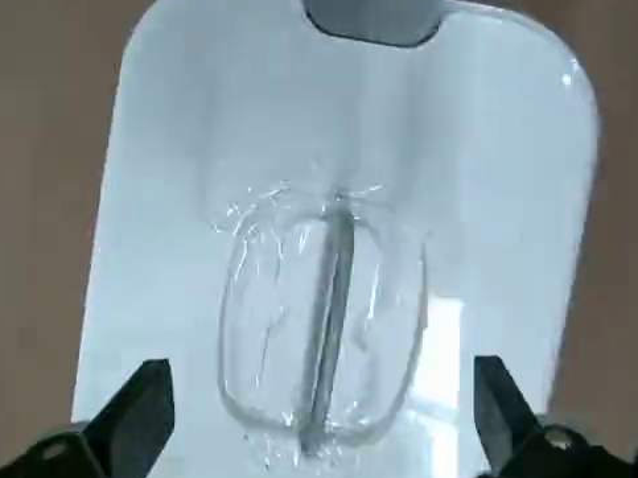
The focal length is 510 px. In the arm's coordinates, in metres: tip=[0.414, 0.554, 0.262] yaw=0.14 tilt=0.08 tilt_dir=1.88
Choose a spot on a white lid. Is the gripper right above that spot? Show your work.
White lid: at (469, 126)
Where the gripper would land: (342, 281)
Gap right in the image ≈ 0.063 m
Gap up in the image ≈ 0.078 m
Image right, in the arm's axes = (cos(yaw), sin(yaw)) = (cos(0.14), sin(0.14)) = (0.990, 0.140)
Image up, in the arm's axes = (-sin(yaw), cos(yaw)) = (-0.140, 0.990)
Move = gap right × image right + gap up × image up = 0.063 × (0.990, 0.140) + 0.078 × (-0.140, 0.990) = (0.051, 0.086) m
Target = tip + move = (0.414, 0.554) + (0.051, 0.086) = (0.465, 0.640) m
Length of the move = √(0.051² + 0.086²) = 0.100 m
Lined up (within 0.02 m)? 0.100 ≥ 0.02, so no
